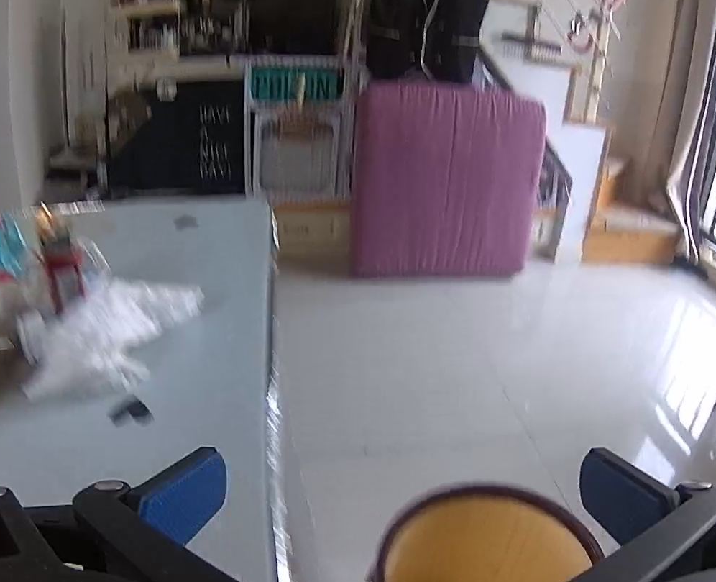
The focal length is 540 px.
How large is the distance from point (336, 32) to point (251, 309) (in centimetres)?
223.5

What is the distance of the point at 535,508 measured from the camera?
562 millimetres

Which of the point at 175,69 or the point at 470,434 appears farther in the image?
the point at 175,69

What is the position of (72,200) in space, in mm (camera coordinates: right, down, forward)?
(-1273, -416, 2136)

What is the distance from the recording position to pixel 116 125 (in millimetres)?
2048

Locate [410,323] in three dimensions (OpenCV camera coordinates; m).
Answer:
(0.185, 0.115, 1.911)

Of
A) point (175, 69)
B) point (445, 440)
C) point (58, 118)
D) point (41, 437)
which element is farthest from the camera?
point (58, 118)

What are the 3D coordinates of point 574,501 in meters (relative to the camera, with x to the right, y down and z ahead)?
(0.538, 0.523, 1.195)

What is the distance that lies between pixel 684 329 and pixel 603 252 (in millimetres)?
643

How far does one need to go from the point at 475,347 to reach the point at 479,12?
1.289 meters

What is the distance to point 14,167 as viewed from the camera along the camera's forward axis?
193.4 centimetres

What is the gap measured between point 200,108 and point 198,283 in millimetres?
1808

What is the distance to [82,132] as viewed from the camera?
2.344 m

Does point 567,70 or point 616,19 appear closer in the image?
point 567,70

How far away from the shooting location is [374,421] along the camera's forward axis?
1.446 meters

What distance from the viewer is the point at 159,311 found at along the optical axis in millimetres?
387

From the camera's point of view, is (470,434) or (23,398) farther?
(470,434)

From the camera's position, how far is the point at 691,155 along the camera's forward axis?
246.8 centimetres

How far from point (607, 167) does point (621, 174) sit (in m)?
0.357

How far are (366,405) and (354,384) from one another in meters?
0.099

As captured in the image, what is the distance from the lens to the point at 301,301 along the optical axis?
2013mm

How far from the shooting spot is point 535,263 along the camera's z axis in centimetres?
245.5

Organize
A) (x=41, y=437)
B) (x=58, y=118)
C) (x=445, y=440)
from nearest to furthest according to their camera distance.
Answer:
1. (x=41, y=437)
2. (x=445, y=440)
3. (x=58, y=118)
